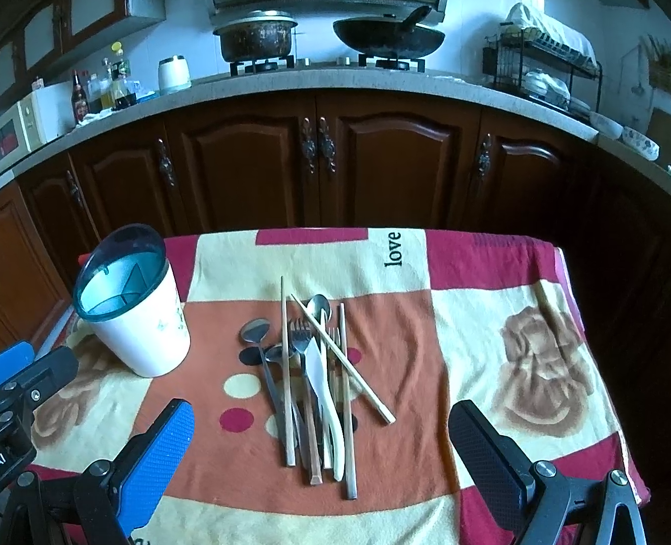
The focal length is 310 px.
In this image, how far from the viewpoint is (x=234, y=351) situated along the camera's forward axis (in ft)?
1.101

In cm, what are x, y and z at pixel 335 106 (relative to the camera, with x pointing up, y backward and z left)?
(39.4, -64.7, -0.4)

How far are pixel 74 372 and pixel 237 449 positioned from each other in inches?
7.07

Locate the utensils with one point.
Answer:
(319, 381)

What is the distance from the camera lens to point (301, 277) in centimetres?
41.4

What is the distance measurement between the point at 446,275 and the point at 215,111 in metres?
0.648

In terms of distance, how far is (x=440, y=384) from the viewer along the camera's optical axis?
0.297 m

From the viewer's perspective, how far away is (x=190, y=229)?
2.816 feet

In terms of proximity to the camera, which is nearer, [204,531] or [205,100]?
[204,531]

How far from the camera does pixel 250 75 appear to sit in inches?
24.05

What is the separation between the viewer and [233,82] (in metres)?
0.588

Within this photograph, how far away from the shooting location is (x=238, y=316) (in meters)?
0.379

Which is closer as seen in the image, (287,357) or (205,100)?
(287,357)

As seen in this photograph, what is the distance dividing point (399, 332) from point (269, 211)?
58.5 cm

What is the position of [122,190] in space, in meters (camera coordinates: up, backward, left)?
(0.284, -0.764, 0.649)

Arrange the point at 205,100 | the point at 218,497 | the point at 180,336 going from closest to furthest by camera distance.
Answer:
the point at 218,497
the point at 180,336
the point at 205,100

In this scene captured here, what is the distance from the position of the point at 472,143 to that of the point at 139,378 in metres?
0.827

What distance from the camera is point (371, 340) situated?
0.349 m
